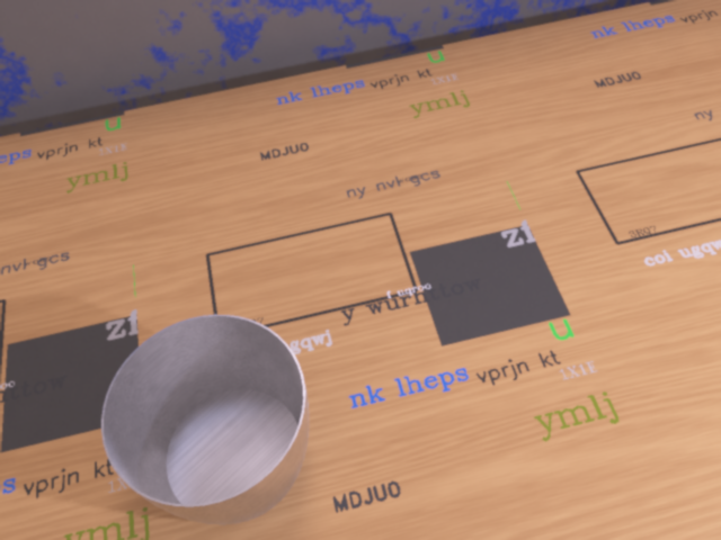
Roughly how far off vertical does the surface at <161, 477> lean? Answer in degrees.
15°
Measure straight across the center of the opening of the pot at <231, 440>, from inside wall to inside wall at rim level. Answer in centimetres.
14 cm
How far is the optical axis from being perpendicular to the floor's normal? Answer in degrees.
56°
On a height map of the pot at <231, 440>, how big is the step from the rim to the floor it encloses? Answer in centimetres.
10 cm
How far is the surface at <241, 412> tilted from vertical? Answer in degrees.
90°
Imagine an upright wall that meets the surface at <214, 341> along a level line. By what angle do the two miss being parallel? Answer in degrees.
6°
